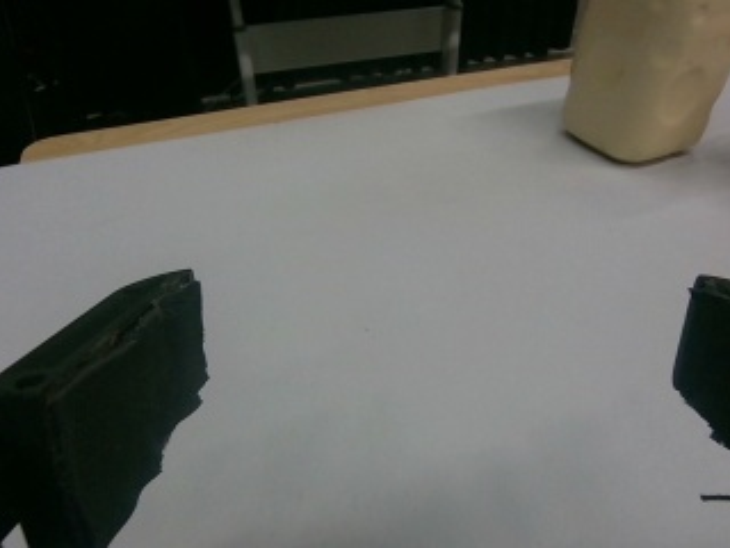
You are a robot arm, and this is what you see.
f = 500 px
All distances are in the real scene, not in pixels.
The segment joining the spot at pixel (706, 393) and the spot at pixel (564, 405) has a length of 0.120 meters.
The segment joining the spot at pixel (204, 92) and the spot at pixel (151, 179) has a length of 1.662 meters.
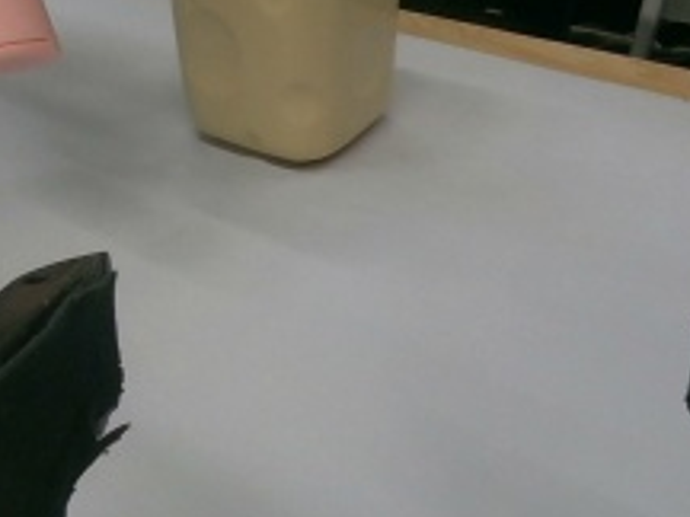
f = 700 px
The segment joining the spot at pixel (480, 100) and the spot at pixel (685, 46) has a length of 1.541 meters.
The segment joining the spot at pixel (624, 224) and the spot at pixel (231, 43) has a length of 0.179 meters.
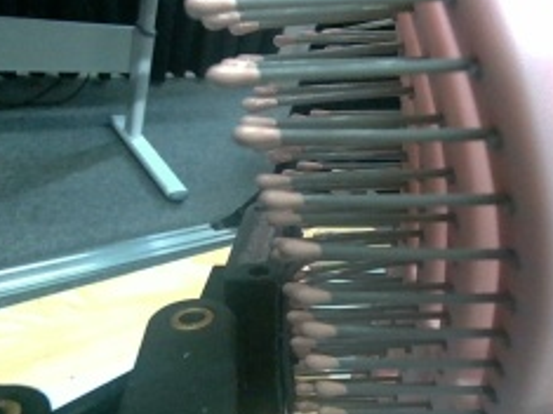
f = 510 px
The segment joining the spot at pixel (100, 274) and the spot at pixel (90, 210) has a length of 0.258 meters.
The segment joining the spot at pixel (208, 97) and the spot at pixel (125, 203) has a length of 0.912 meters.
